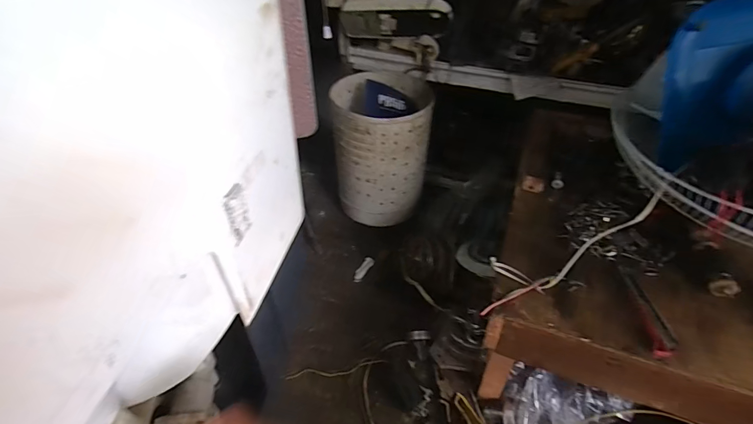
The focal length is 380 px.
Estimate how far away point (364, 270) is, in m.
1.036
